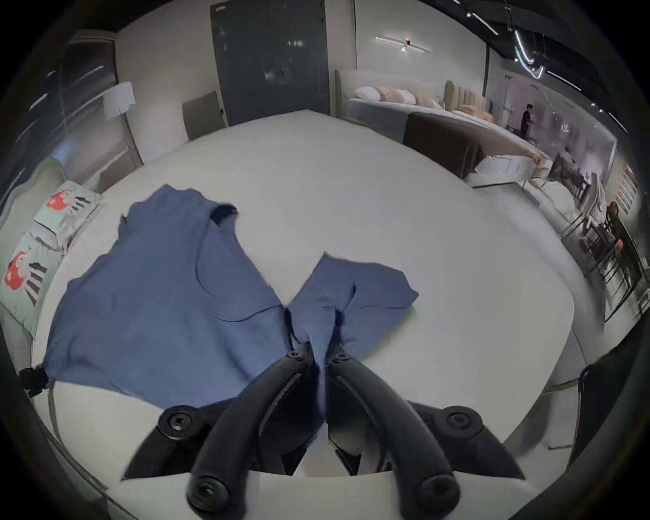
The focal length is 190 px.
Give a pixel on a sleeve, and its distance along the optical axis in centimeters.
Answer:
[366,289], 15.6 centimeters

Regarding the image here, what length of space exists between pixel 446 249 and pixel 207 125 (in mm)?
2072

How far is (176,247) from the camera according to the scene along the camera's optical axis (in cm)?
21.8

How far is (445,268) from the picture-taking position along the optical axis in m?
0.185

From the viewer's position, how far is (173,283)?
0.556 ft

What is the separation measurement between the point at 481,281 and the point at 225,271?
0.277m

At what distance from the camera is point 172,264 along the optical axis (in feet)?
0.630

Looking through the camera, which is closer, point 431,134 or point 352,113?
point 431,134

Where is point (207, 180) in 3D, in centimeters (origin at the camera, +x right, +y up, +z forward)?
(-26.4, 18.0, 35.7)

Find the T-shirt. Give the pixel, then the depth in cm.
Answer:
(165,299), 15.9 cm

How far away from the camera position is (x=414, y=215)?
0.791ft

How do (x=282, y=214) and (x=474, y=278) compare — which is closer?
(x=474, y=278)

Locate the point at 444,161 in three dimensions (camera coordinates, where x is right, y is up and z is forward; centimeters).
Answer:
(85.9, 71.2, 109.2)

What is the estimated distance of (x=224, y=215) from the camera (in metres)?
0.259

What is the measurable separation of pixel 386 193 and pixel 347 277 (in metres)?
0.174

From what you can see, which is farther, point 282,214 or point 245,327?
point 282,214

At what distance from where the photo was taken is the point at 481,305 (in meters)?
0.154

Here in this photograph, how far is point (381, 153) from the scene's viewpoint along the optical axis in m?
0.399

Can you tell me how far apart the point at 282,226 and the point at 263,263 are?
0.061 m
